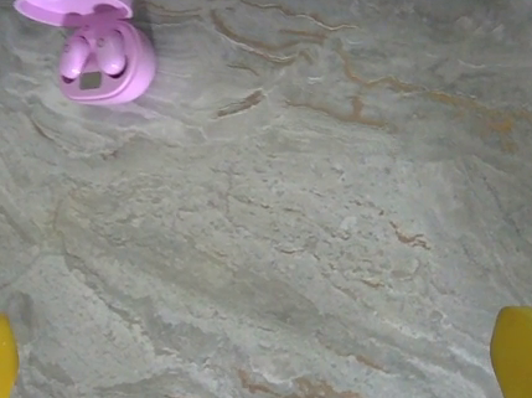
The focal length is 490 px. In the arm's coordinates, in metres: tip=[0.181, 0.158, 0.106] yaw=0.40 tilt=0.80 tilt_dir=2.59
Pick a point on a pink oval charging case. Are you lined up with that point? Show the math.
Pink oval charging case: at (108, 63)
Where the gripper would land if lowered straight down: (391, 289)
Error right in the image: about -0.118 m
Error up in the image: about 0.102 m
Image right, in the arm's axes = (cos(yaw), sin(yaw)) = (cos(0.40), sin(0.40)) = (0.921, 0.389)
Image up, in the arm's axes = (-sin(yaw), cos(yaw)) = (-0.389, 0.921)
Move = error right * image right + error up * image up = -0.118 * (0.921, 0.389) + 0.102 * (-0.389, 0.921) = (-0.148, 0.048) m
Target = tip + move = (0.181, 0.158) + (-0.148, 0.048) = (0.033, 0.206) m
Distance to move = sqrt((-0.148)^2 + 0.048^2) = 0.156 m
Lined up (within 0.02 m)? 0.156 >= 0.02, so no
